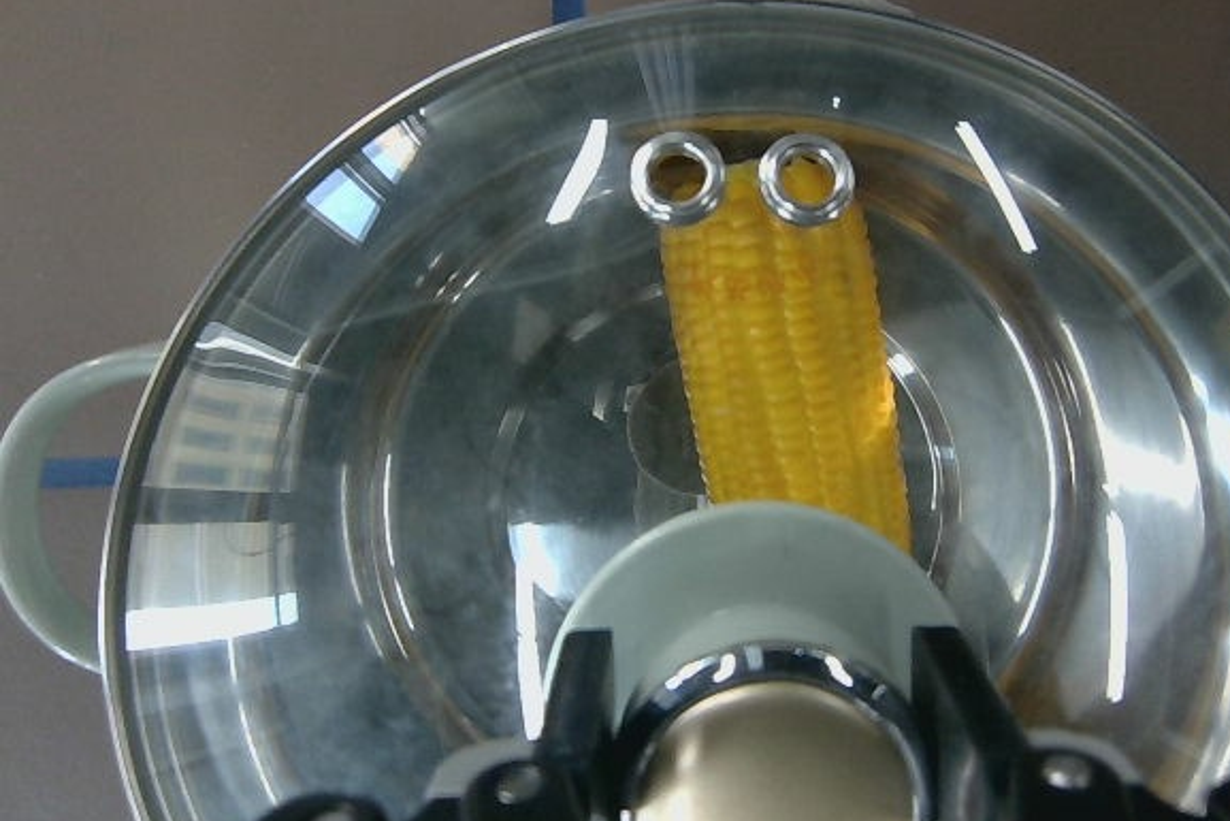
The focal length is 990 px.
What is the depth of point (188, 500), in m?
0.188
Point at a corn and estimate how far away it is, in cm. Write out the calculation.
Pixel: (774, 308)
Edge pixels: (686, 377), (881, 346)
Span in pixels = sqrt((881 - 686)^2 + (377 - 346)^2) = 197 px
True span: about 4.7 cm
Distance from the camera = focal length * true span / span in pixels = 990 * 4.7 / 197 = 23.6 cm
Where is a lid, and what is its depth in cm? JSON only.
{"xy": [386, 468], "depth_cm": 24.2}
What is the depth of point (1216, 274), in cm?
19.1
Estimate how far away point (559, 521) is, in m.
0.282
